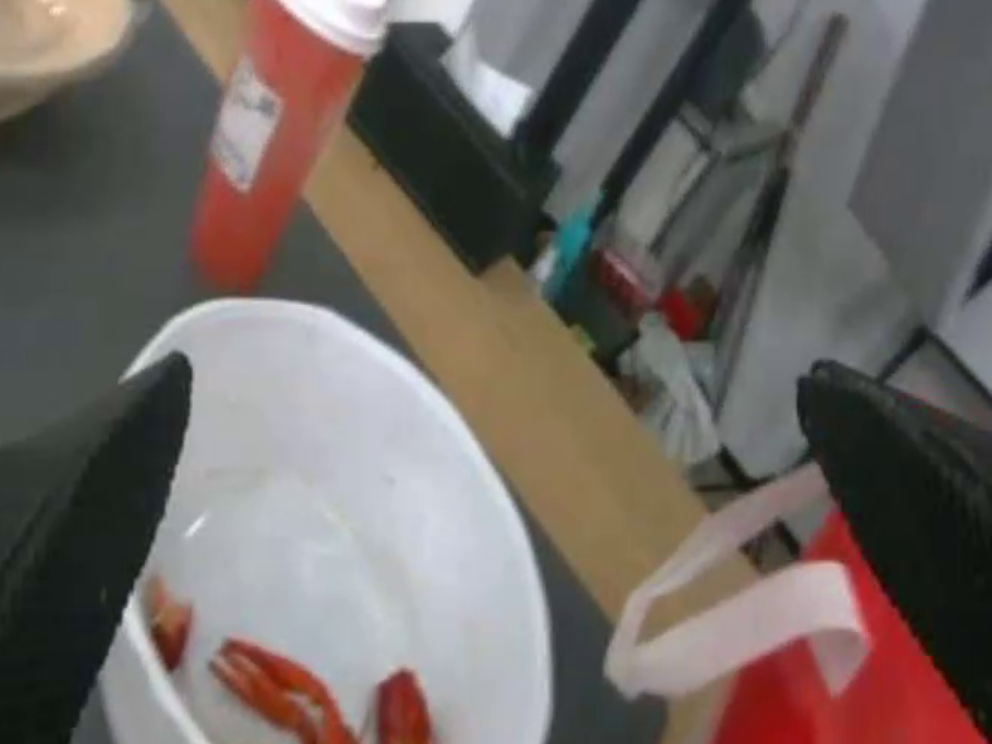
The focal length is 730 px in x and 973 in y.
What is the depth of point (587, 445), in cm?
72.2
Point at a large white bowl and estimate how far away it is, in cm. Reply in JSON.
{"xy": [344, 532], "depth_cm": 46.0}
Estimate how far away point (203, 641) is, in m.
0.376
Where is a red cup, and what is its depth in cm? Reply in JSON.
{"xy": [314, 2], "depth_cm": 42.0}
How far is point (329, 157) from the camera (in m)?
0.732
